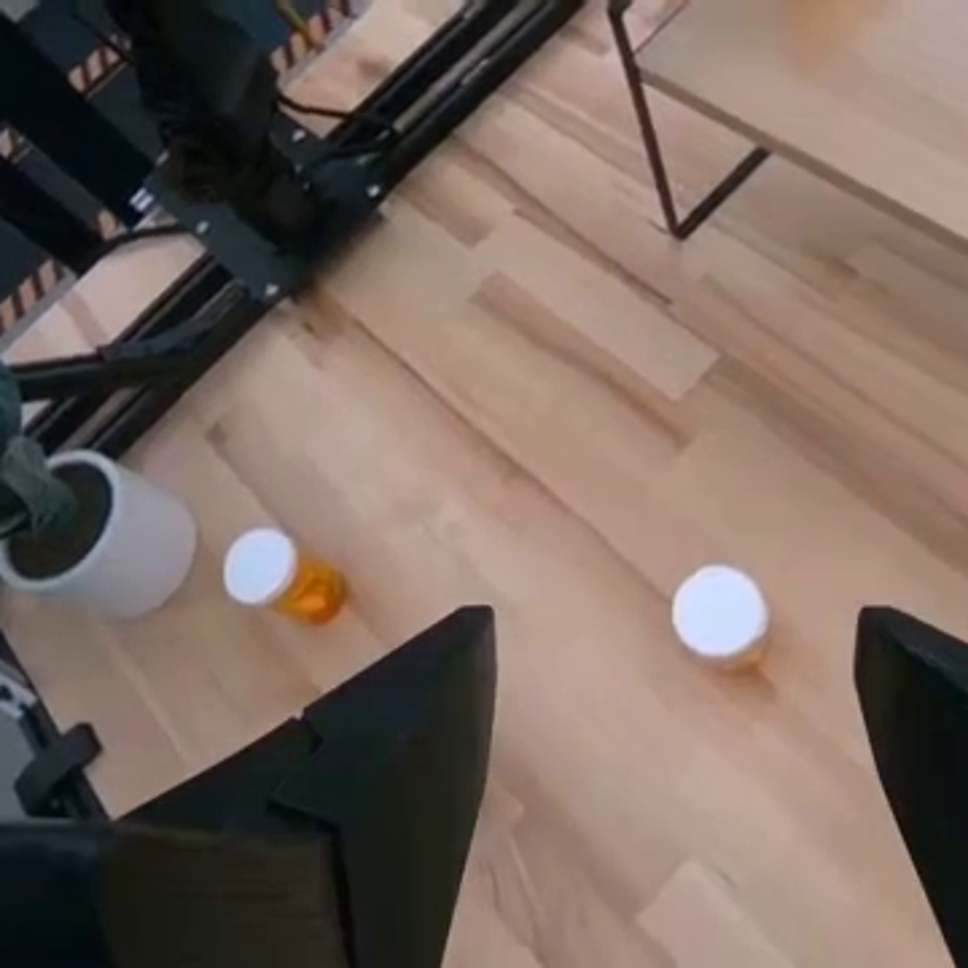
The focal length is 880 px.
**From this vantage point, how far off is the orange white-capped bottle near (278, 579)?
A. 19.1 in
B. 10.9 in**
A

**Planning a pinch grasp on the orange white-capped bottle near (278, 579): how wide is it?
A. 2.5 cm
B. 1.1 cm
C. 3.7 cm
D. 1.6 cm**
C

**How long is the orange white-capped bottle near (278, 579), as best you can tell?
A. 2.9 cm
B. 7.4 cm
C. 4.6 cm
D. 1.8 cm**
B

